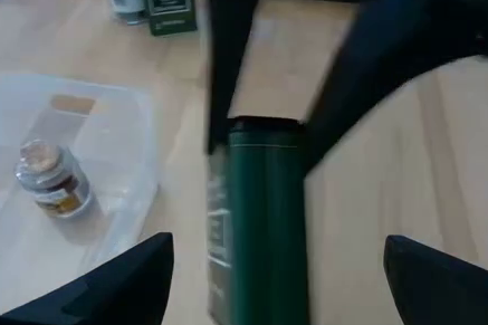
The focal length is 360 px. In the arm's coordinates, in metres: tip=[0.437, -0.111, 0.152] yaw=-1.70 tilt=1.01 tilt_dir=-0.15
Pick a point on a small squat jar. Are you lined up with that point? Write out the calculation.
Small squat jar: at (49, 173)
Going straight down, the gripper lands at: (265, 279)
Error right in the image ≈ -0.139 m
Error up in the image ≈ 0.110 m
Image right, in the arm's axes = (cos(yaw), sin(yaw)) = (cos(-1.70), sin(-1.70)) = (-0.129, -0.992)
Image up, in the arm's axes = (-sin(yaw), cos(yaw)) = (0.992, -0.129)
Move = error right × image right + error up × image up = -0.139 × (-0.129, -0.992) + 0.110 × (0.992, -0.129) = (0.127, 0.124) m
Target = tip + move = (0.437, -0.111) + (0.127, 0.124) = (0.564, 0.013) m
Distance to move = √(0.127² + 0.124²) = 0.177 m
Lined up (within 0.02 m)? 0.177 ≥ 0.02, so no
